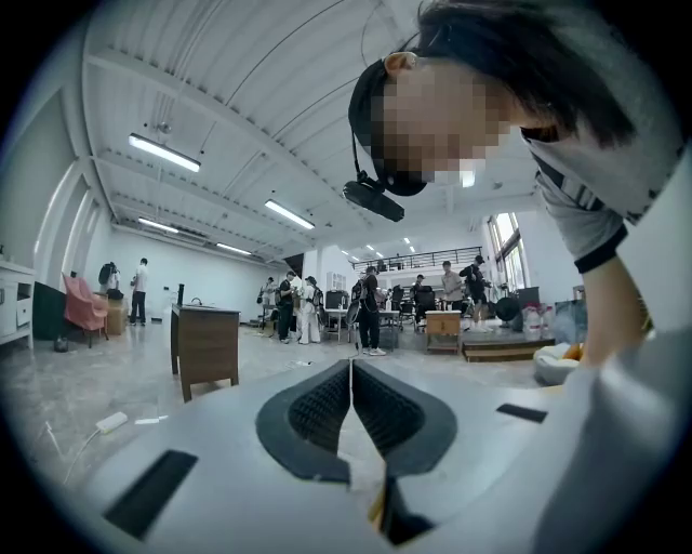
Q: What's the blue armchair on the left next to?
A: The armchair is pink, not blue; it's beside a brown box-like item.
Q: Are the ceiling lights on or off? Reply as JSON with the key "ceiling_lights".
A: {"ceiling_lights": "on"}
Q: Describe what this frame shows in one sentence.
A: A fisheye view over a gripper's black jaws in a big white hall, with a person wearing head-mounted gear leaning in at the upper right and several people standing around desks in the background.
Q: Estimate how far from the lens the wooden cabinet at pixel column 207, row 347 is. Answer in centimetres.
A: roughly 93cm
